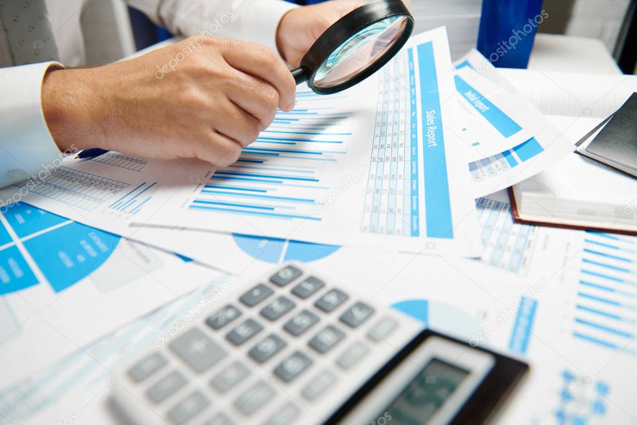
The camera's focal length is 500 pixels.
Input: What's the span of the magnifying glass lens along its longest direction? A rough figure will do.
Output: 3 in
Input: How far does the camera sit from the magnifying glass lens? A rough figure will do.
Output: 12 in
